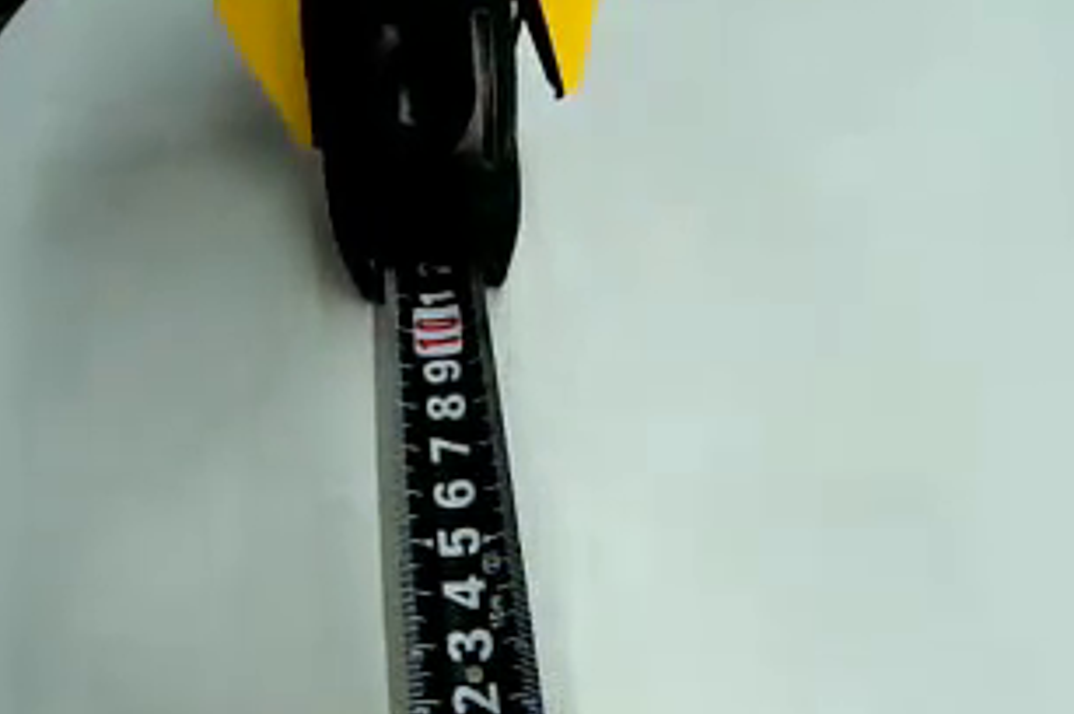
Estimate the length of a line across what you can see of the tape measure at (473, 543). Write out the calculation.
Real size: about 2.2 cm
Endpoints: (397, 552), (516, 538)
Apparent size = sqrt((516 - 397)^2 + (552 - 538)^2) = 120 px
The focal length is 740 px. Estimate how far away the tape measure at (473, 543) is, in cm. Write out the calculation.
Depth = focal length * real size / apparent size = 740 * 2.2 / 120 = 13.6 cm
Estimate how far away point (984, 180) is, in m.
0.212
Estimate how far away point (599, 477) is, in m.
0.158
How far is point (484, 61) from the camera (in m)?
0.143
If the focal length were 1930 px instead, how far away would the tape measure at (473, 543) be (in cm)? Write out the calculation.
Depth = focal length * real size / apparent size = 1930 * 2.2 / 120 = 35.4 cm
